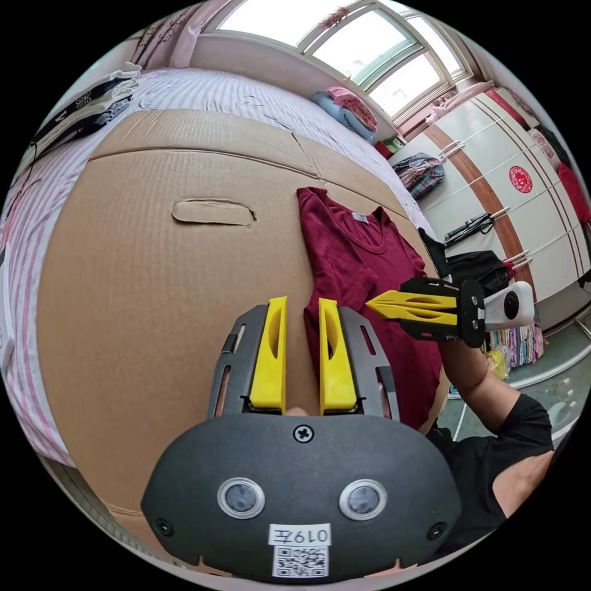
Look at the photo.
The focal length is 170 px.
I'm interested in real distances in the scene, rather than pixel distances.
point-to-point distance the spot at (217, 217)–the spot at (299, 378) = 277 mm.
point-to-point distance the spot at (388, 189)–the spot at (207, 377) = 1300 mm.
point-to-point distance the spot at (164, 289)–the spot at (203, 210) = 142 mm.
